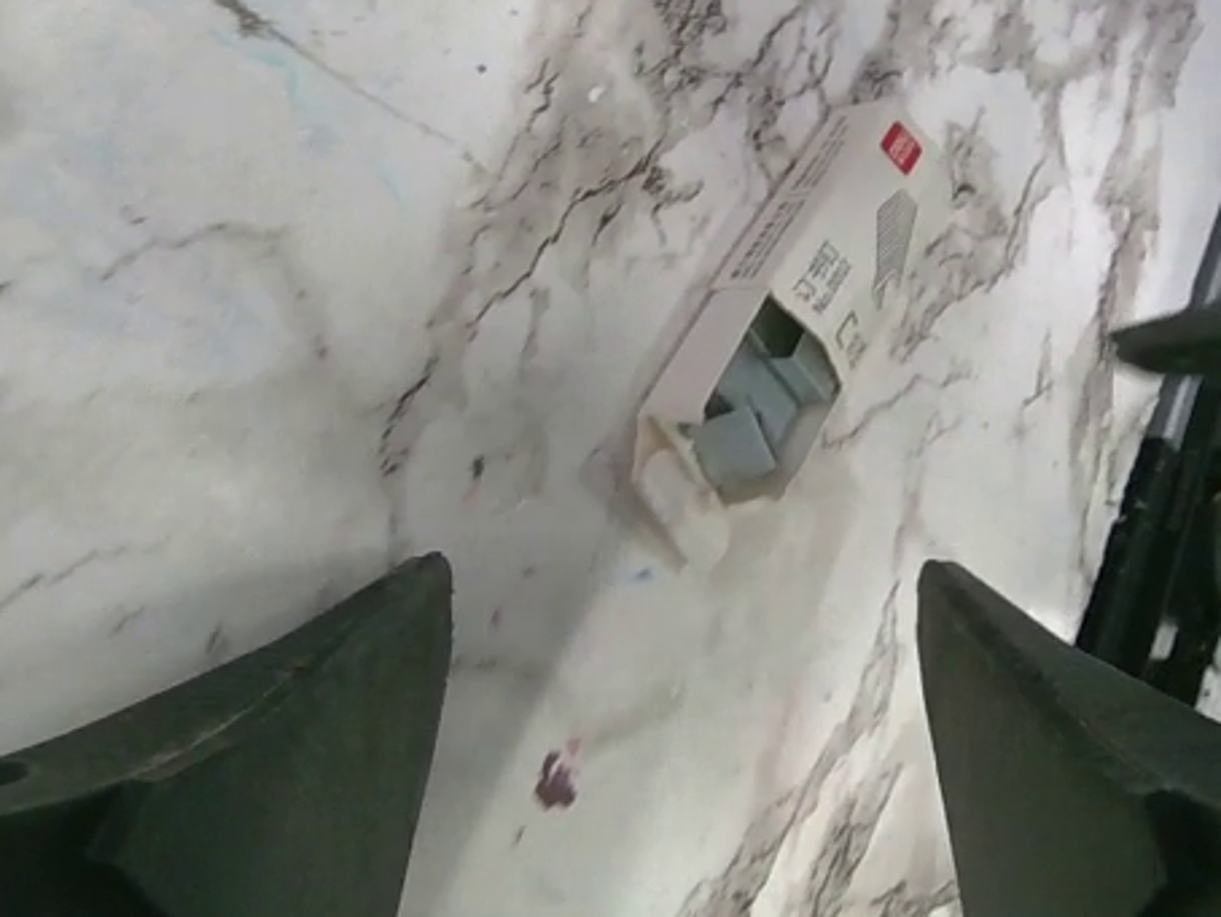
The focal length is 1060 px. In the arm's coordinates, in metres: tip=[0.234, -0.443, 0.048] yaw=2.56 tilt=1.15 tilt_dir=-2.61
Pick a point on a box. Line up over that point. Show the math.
Box: at (794, 310)
Going straight down, the gripper lands at: (550, 579)
Error right in the image ≈ 0.038 m
Error up in the image ≈ 0.046 m
Image right, in the arm's axes = (cos(yaw), sin(yaw)) = (cos(2.56), sin(2.56)) = (-0.836, 0.549)
Image up, in the arm's axes = (-sin(yaw), cos(yaw)) = (-0.549, -0.836)
Move = error right * image right + error up * image up = 0.038 * (-0.836, 0.549) + 0.046 * (-0.549, -0.836) = (-0.057, -0.018) m
New position = tip + move = (0.234, -0.443) + (-0.057, -0.018) = (0.177, -0.461) m
Length of the move = sqrt((-0.057)^2 + (-0.018)^2) = 0.060 m
Already lined up (within 0.02 m)? 0.060 >= 0.02, so no
